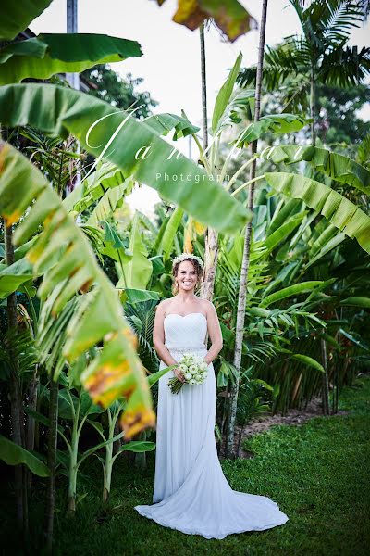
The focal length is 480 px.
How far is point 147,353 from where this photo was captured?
492 cm

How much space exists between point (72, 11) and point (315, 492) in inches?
255

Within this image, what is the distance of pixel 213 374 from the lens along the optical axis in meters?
4.69

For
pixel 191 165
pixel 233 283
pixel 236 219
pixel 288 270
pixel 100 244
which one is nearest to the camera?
pixel 236 219

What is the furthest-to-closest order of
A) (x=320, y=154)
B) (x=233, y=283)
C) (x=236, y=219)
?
(x=233, y=283), (x=320, y=154), (x=236, y=219)

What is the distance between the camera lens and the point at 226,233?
2189mm

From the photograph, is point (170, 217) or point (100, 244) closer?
point (100, 244)

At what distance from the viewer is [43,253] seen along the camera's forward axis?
2045 millimetres

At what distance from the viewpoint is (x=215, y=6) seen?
2.07m

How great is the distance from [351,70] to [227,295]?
4.19 meters

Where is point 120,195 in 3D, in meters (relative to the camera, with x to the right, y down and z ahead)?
(-0.65, -0.83, 4.82)

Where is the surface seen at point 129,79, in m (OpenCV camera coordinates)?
(-2.12, -7.66, 18.47)

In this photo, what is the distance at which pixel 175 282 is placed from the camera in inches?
192

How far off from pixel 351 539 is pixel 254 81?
6.29m

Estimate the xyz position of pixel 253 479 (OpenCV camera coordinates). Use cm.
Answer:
(73, 214, 509)

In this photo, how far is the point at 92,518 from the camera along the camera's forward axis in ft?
12.8

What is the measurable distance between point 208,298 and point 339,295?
9.56 feet

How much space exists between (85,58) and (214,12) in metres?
1.10

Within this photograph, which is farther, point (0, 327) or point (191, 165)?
point (0, 327)

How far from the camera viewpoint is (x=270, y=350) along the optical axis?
639 cm

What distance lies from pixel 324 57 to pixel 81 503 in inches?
279

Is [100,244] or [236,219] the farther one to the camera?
[100,244]

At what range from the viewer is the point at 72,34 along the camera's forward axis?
295 cm
